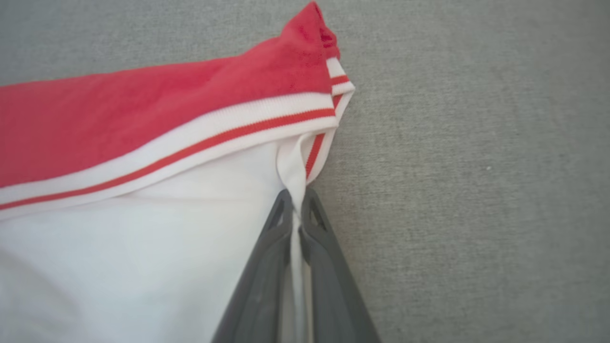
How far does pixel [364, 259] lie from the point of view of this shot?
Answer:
Maybe 0.10 m.
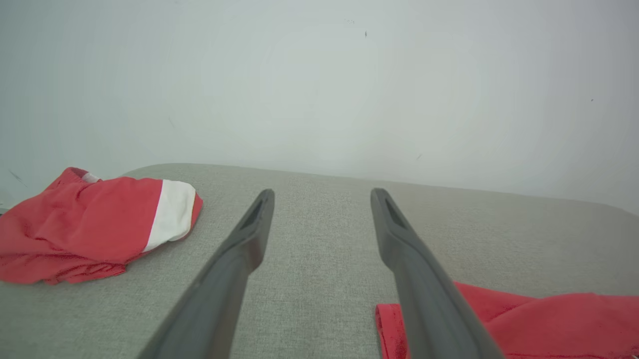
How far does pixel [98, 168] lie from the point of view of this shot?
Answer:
Maybe 0.59 m.
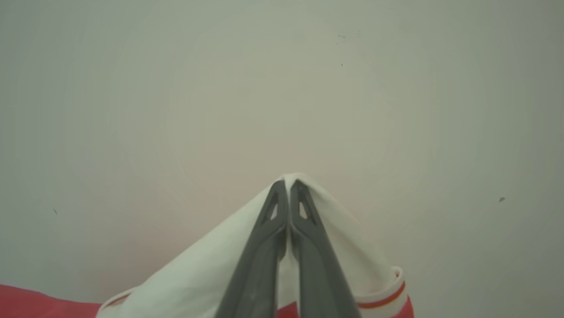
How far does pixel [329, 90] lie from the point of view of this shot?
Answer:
Maybe 0.25 m.
